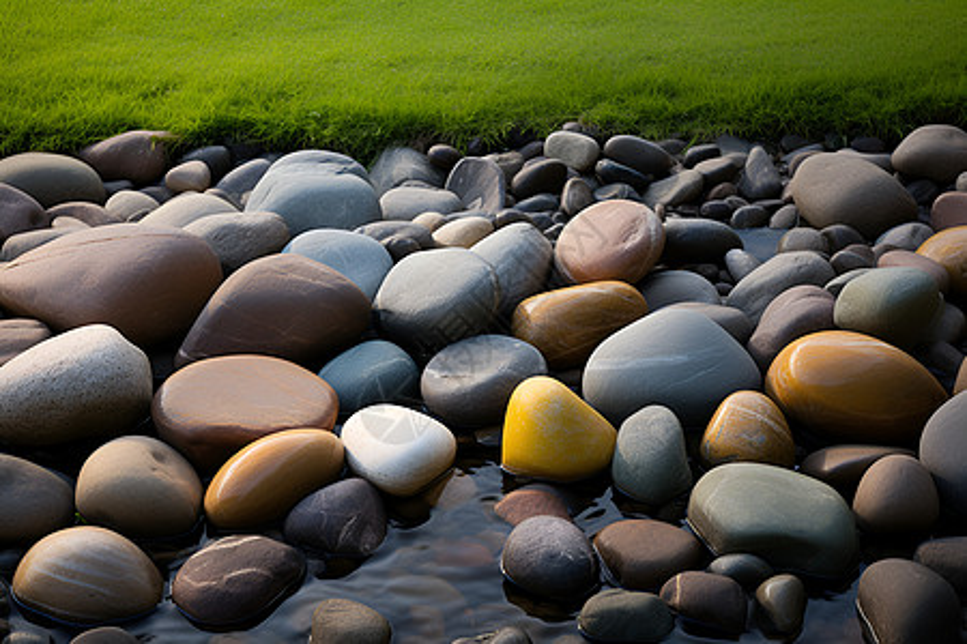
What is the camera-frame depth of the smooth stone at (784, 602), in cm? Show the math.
Opposite edges: (781, 574), (781, 637)
True size parallel to the image plane ≈ 20.8 cm
Apparent size = 637 - 574 = 63 px
Focal length ≈ 820 px
Depth = focal length × true size / apparent size = 820 × 20.8 / 63 = 270.7 cm
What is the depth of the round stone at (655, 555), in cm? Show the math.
Opposite edges: (596, 552), (703, 552)
True size parallel to the image plane ≈ 38.2 cm
Apparent size = 703 - 596 = 107 px
Depth = focal length × true size / apparent size = 820 × 38.2 / 107 = 292.7 cm
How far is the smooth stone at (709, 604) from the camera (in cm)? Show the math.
Opposite edges: (660, 592), (748, 610)
True size parallel to the image plane ≈ 29.4 cm
Apparent size = √((748 - 660)² + (610 - 592)²) = 90 px
Depth = focal length × true size / apparent size = 820 × 29.4 / 90 = 267.9 cm
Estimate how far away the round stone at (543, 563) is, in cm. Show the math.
Opposite edges: (500, 563), (597, 563)
True size parallel to the image plane ≈ 34.1 cm
Apparent size = 597 - 500 = 97 px
Depth = focal length × true size / apparent size = 820 × 34.1 / 97 = 288.3 cm
